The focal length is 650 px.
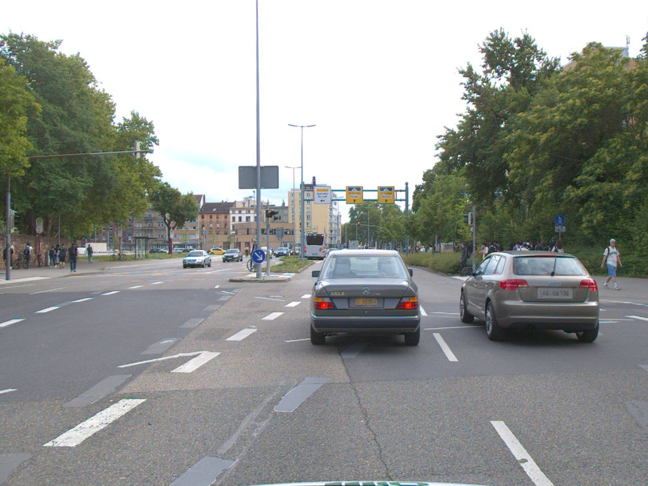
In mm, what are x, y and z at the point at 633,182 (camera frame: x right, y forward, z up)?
(15525, 32371, 2909)

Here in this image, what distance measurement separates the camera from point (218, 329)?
38.7 feet

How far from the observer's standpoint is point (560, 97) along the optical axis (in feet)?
119

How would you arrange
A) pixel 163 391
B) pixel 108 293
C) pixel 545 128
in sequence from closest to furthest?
pixel 163 391, pixel 108 293, pixel 545 128

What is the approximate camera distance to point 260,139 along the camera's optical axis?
93.9ft

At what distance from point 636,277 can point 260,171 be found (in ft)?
55.7

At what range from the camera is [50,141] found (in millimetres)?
46744

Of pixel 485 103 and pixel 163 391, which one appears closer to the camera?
pixel 163 391

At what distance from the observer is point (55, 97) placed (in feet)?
163

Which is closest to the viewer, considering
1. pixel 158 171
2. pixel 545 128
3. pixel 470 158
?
pixel 545 128

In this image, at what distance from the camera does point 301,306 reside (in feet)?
52.5

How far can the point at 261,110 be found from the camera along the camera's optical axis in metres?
28.7

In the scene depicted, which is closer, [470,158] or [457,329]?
[457,329]

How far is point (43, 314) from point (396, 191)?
5409 centimetres

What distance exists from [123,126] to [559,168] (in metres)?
39.4

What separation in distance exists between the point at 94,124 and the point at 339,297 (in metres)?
46.6

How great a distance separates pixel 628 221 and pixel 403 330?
26.7 m

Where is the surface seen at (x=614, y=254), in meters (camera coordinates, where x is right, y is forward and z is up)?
(13.68, 30.36, -0.51)

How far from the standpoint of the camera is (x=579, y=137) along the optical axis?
1425 inches

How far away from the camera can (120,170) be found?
187 ft

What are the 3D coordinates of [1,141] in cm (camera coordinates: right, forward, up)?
(-1349, 2773, 406)

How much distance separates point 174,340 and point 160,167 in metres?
55.7

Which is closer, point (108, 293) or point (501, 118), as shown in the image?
point (108, 293)
